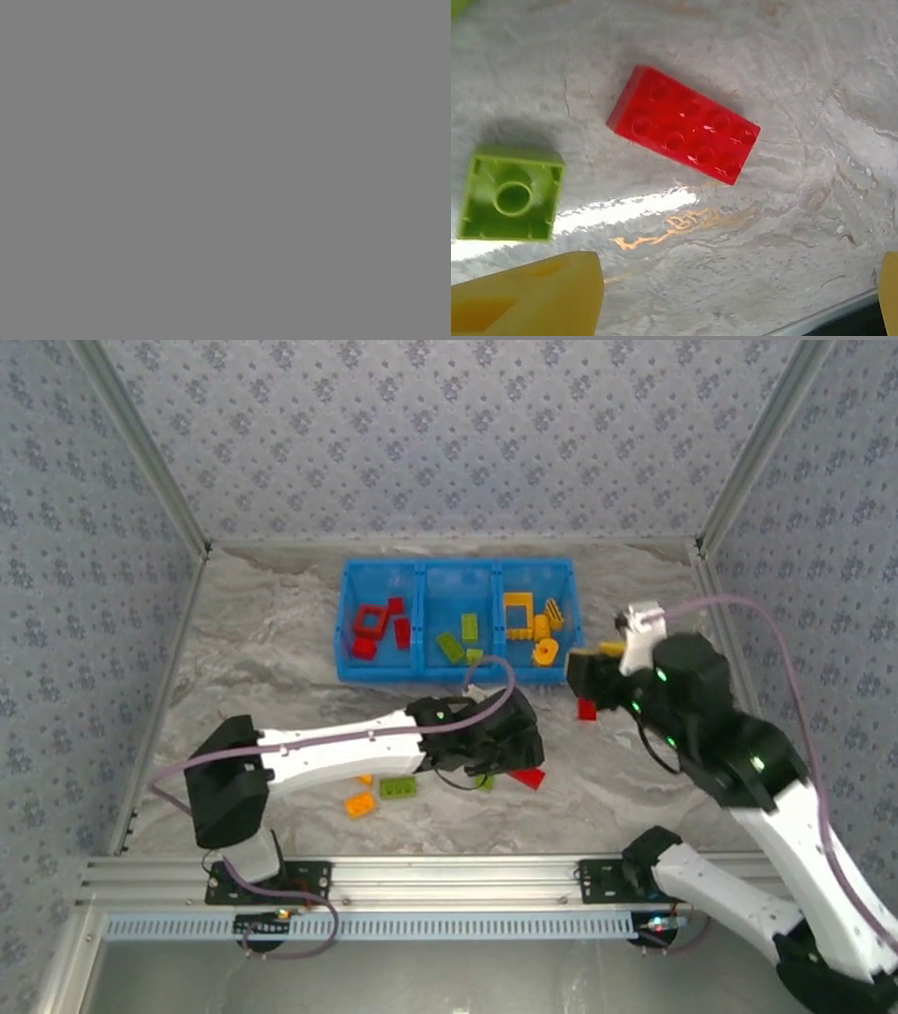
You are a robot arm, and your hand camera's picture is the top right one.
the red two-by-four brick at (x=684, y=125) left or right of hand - Left
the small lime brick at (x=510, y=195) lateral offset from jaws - Left by 8.7 cm
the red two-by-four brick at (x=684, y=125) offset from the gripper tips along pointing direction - 9.5 cm
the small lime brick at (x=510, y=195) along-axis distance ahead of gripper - 5.9 cm
